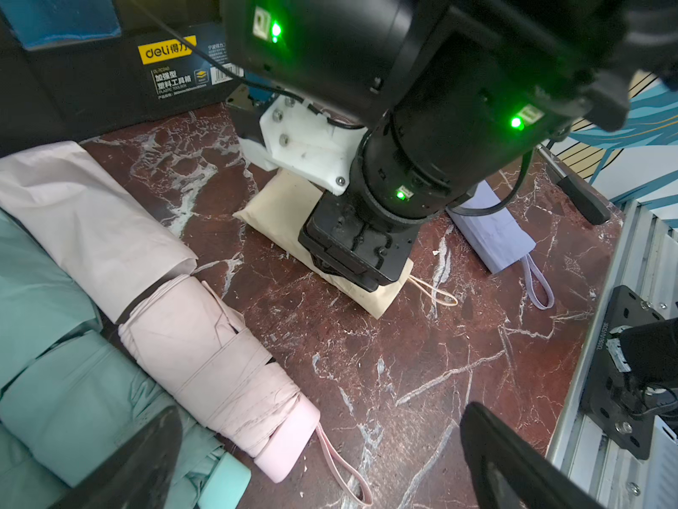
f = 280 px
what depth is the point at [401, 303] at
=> 12.3 in
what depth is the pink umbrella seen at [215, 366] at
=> 7.8 in
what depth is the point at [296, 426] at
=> 8.2 in
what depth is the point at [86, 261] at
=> 8.2 in
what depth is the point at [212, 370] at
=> 7.8 in
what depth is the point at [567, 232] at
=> 17.7 in
